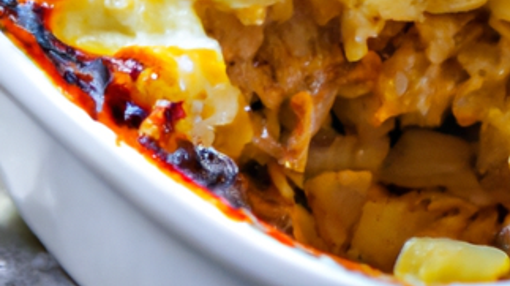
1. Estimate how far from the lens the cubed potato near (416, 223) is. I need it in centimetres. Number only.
38.6
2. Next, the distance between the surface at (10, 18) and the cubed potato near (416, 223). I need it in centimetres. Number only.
9.9
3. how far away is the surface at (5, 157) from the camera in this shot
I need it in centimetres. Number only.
36.7
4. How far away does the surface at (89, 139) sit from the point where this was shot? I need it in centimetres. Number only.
32.9
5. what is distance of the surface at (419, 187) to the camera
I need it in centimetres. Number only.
39.5
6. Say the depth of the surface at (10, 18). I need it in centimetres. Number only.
35.2
